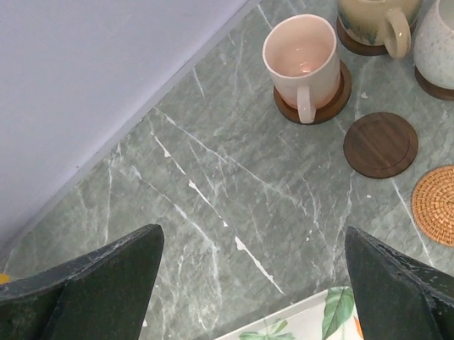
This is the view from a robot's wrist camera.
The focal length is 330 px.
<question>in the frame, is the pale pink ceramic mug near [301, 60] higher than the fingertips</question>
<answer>yes</answer>
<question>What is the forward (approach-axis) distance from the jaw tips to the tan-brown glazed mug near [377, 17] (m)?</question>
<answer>0.323 m</answer>
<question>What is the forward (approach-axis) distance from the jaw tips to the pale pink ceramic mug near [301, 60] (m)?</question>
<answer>0.349 m</answer>
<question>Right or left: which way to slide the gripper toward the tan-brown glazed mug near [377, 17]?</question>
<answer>right</answer>
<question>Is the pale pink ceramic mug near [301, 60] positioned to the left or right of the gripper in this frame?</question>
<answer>right</answer>
